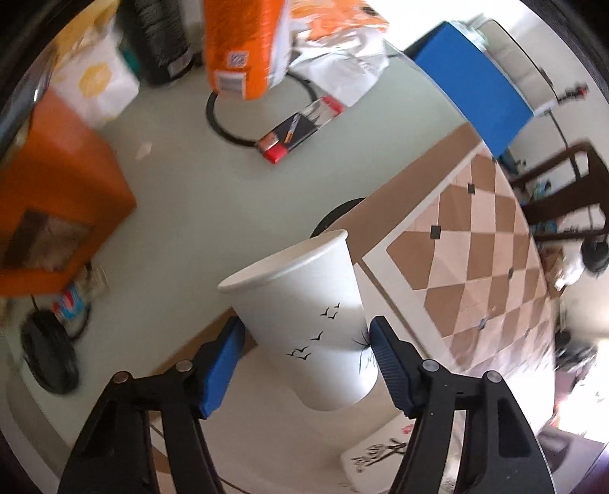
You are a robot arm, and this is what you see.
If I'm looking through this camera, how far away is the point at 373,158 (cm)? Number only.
19.6
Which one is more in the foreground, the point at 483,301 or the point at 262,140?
point at 262,140
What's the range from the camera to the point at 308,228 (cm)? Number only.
18.1
